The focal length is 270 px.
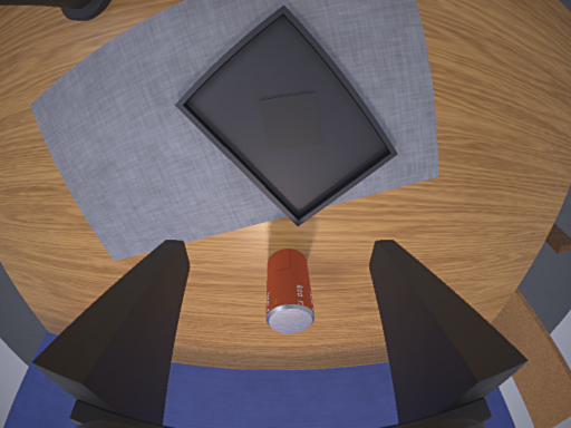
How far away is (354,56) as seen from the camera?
0.278 meters

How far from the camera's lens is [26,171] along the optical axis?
325 millimetres

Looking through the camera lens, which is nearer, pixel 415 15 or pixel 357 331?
pixel 415 15

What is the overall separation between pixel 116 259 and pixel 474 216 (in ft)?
2.213

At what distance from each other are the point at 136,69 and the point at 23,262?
0.596 meters

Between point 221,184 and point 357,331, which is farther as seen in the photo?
point 357,331

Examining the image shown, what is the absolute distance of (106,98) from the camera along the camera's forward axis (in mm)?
285

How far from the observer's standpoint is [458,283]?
50.4 cm

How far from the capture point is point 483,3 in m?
0.220

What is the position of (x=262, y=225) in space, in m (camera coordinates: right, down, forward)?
(-0.034, 0.018, 0.402)

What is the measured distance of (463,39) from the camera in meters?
0.255

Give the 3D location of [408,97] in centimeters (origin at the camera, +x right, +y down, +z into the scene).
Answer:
(16.3, -15.4, 30.4)

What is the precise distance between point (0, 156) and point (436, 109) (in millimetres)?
775

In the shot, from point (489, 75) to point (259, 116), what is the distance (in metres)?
0.348

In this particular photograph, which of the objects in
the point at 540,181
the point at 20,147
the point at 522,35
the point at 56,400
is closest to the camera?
the point at 522,35

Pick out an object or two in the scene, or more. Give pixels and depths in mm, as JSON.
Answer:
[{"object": "tray", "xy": [280, 74], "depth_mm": 286}, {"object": "can", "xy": [289, 292], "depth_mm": 341}]

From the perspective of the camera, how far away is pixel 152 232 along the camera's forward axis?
40.1cm

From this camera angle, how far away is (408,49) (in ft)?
0.885
